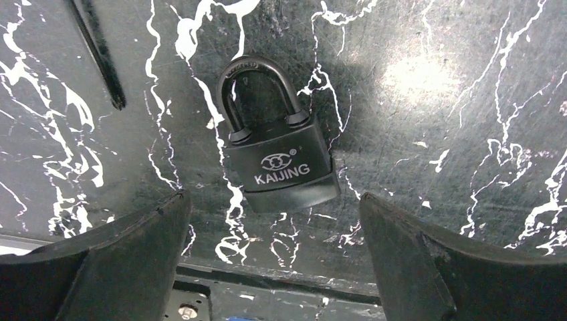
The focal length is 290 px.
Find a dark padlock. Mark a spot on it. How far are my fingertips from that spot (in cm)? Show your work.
Where the fingertips would meet: at (273, 197), depth ≈ 14.9 cm
Dark padlock: at (278, 150), depth ≈ 15.0 cm
Ahead = object depth − fingertip depth = 15.0 − 14.9 = 0.1 cm
Right of the fingertips ≈ 0.2 cm
Down from the fingertips ≈ -2.5 cm
Total distance = √(ahead² + right² + down²) = √(0.1² + 0.2² + (-2.5)²) = 2.5 cm
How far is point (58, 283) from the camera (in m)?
0.061
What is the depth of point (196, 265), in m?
0.262
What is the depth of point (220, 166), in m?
0.193
